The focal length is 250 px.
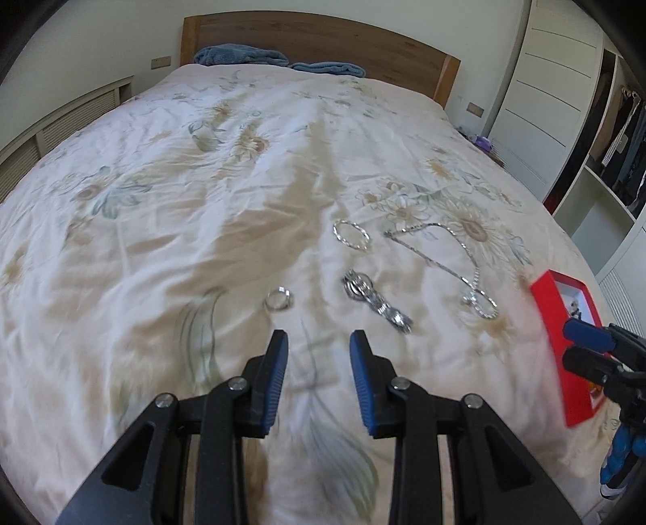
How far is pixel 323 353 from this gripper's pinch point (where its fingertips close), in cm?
3.9

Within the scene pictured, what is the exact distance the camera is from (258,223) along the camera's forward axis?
20.1cm

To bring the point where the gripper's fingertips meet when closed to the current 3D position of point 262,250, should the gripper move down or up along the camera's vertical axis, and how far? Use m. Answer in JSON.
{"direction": "up", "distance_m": 0.052}

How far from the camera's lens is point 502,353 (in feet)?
0.596

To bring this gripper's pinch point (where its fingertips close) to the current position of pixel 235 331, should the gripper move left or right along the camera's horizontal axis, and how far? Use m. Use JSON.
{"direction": "left", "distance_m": 0.055}

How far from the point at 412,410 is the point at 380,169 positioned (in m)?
0.364

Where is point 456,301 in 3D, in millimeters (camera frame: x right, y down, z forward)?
(132, 29, 213)

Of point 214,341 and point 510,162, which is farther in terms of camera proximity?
point 510,162

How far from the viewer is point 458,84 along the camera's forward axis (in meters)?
1.241

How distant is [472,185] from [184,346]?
0.547 metres

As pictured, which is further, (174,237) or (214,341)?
(174,237)

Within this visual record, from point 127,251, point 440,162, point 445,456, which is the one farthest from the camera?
point 440,162

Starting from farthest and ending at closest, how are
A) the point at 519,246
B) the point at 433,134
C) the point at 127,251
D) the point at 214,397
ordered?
1. the point at 433,134
2. the point at 519,246
3. the point at 127,251
4. the point at 214,397

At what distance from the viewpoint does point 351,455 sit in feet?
0.387

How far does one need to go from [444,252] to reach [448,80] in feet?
5.913

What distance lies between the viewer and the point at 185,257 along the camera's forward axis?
6.28 inches

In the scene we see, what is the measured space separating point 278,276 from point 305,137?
9.74 inches

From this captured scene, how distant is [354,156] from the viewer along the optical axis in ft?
1.215

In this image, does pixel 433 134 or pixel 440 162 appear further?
pixel 433 134

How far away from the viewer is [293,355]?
0.158 meters

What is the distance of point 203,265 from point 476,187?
1.688 ft

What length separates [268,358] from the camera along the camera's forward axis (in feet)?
0.315

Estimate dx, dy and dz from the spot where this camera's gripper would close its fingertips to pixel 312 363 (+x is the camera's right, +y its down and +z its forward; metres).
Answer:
(-0.005, 0.026, 0.026)

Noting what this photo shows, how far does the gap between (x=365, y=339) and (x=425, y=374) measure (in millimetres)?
95

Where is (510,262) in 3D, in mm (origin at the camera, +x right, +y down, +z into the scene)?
(264, -12, 269)

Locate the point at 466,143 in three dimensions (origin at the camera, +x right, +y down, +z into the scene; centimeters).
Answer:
(63.3, -55.2, 82.6)

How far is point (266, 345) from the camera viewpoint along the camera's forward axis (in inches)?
6.28
